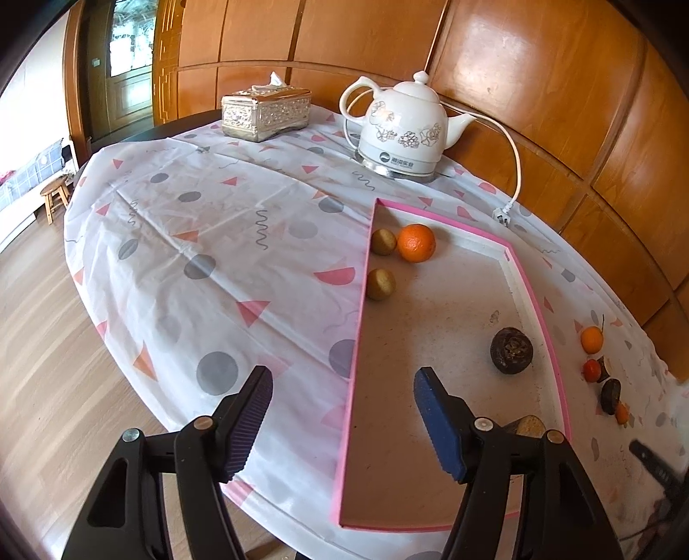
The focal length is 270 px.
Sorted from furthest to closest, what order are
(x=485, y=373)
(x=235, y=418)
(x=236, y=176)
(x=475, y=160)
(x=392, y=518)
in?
(x=475, y=160) → (x=236, y=176) → (x=485, y=373) → (x=392, y=518) → (x=235, y=418)

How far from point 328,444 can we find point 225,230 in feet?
0.709

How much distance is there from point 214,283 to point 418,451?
19.6 cm

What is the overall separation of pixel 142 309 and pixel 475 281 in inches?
12.71

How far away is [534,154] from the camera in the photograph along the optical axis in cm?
34.6

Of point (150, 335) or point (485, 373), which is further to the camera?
point (485, 373)

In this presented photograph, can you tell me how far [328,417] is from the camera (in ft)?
0.504

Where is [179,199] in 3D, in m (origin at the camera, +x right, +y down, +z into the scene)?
(-0.202, -0.125, 0.268)

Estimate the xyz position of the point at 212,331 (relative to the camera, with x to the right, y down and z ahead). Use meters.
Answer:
(-0.093, 0.023, 0.173)

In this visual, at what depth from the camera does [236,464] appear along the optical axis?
0.067m

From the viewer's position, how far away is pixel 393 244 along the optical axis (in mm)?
244

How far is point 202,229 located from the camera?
0.239 metres

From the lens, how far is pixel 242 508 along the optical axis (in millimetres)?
128

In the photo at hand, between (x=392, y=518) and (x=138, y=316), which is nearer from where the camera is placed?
(x=392, y=518)

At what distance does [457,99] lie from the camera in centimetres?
36.9

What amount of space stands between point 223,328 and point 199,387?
0.152ft

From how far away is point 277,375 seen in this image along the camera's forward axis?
0.537 feet

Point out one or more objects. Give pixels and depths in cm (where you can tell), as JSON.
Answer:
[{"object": "stool", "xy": [51, 190]}, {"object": "silver tissue box", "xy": [265, 111], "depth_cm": 38.5}, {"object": "dark round fruit", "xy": [510, 349], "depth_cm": 18.3}, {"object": "pink-rimmed tray", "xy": [360, 310], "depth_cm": 17.1}, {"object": "white electric kettle", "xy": [402, 133], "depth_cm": 33.8}]
